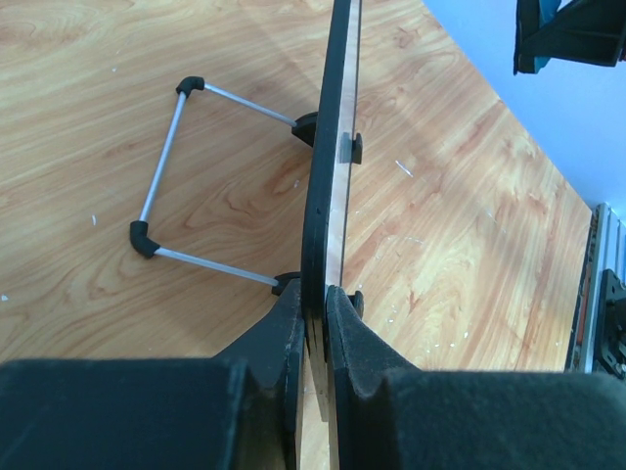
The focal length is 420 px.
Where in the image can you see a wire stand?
(162,157)

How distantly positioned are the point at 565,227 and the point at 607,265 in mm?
115

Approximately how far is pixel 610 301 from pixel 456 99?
1.205 ft

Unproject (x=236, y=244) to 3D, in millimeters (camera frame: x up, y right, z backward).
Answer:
(-7, -56, -307)

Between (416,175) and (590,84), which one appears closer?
(416,175)

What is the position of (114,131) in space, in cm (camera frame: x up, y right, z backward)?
(7.1, -13.7, -29.2)

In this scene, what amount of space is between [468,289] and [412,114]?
0.232m

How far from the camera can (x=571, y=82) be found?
744 millimetres

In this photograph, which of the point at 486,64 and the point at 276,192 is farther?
the point at 486,64

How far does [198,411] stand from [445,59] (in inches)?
28.76

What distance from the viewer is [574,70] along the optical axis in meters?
0.732

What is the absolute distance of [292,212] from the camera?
34.9 cm

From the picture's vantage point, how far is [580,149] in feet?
2.603

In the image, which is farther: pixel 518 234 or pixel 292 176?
pixel 518 234

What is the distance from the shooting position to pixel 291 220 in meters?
0.345

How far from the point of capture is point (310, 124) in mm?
375

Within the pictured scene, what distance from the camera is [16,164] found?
247 millimetres

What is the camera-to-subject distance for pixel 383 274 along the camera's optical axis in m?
0.376
